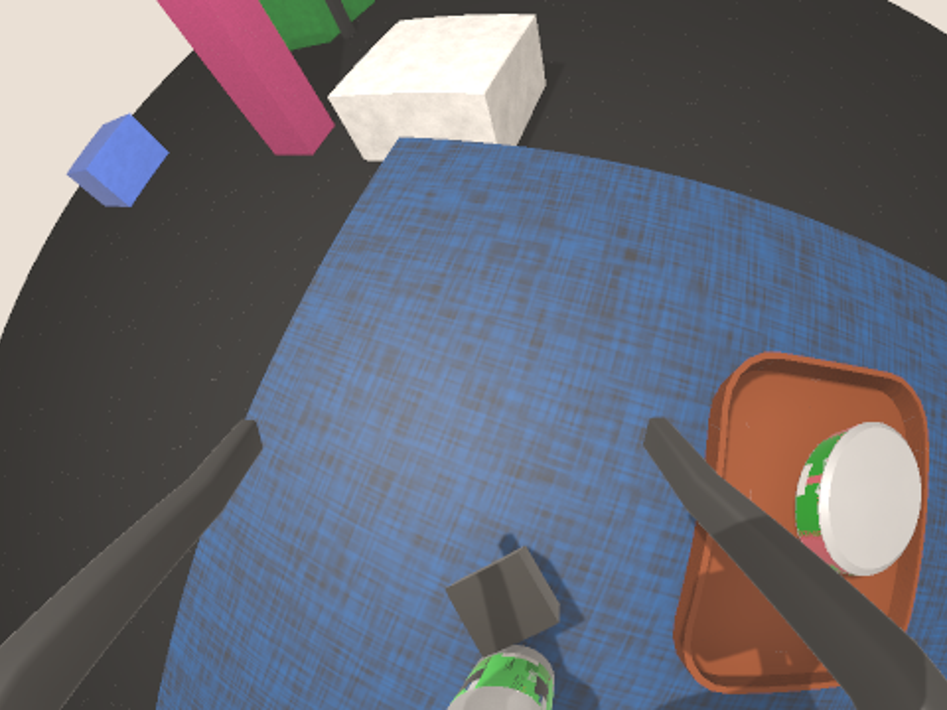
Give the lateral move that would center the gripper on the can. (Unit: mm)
That's 208 millimetres to the right.
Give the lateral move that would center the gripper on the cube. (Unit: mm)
That's 23 millimetres to the right.
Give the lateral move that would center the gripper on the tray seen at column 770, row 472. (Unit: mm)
That's 179 millimetres to the right.
